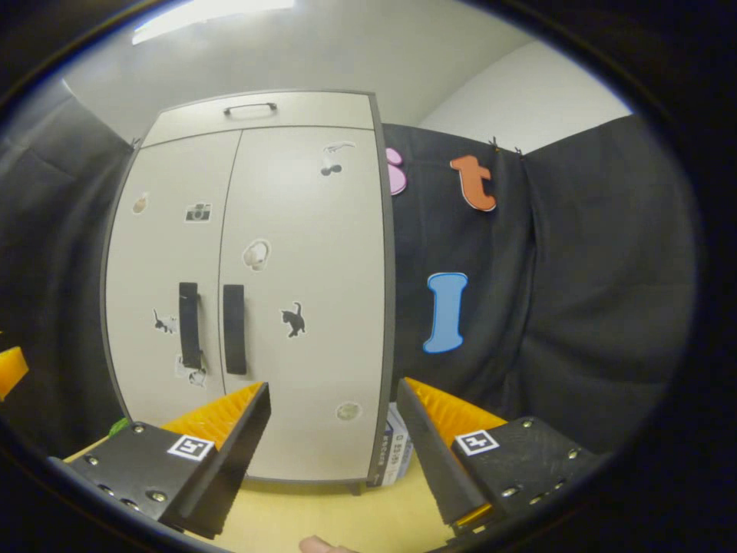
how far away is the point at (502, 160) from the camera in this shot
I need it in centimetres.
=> ~90.8 cm
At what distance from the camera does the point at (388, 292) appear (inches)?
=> ~14.6 in
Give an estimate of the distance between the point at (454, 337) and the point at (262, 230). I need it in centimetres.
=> ~77.4 cm
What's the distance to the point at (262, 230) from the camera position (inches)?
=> ~13.3 in
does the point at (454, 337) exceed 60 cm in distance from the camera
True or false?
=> true
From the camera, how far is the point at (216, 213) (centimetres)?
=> ~33.4 cm
